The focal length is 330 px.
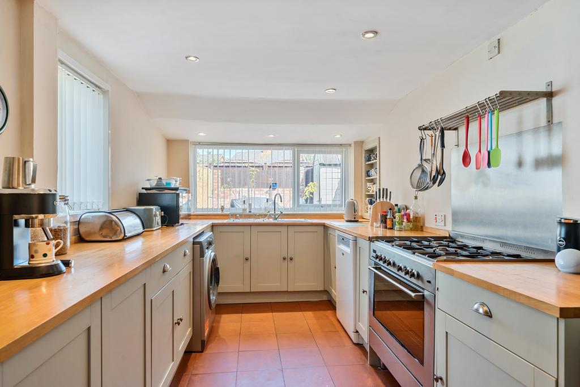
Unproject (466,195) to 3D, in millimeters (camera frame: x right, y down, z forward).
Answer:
(1203, 15, 2232)

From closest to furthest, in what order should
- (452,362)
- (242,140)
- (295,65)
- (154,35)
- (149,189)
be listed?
(452,362)
(154,35)
(295,65)
(149,189)
(242,140)

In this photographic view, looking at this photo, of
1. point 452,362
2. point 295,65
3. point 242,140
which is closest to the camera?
point 452,362

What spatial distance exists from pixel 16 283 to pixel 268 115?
279 centimetres

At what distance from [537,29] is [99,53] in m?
2.65

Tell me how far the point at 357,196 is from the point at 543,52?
3.02 metres

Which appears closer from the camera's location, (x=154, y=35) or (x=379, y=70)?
(x=154, y=35)

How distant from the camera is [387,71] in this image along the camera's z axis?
8.46ft

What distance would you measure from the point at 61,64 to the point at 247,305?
2764 millimetres

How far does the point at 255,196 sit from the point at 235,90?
185 cm

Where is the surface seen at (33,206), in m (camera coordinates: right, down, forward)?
(-0.93, 0.05, 1.18)

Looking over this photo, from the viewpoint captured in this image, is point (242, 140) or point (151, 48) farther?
point (242, 140)

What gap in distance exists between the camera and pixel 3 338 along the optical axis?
0.65m

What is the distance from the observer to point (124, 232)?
2.13 meters

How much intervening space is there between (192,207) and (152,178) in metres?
0.93

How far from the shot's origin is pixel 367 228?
9.86ft

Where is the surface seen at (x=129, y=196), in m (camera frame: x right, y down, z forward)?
(-1.45, 0.03, 2.97)

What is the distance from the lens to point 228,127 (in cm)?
385

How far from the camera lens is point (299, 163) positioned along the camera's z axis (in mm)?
4656

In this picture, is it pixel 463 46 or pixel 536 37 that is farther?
pixel 463 46

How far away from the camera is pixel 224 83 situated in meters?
2.82

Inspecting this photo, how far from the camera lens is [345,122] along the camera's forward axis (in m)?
3.72

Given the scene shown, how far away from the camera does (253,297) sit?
3736 millimetres
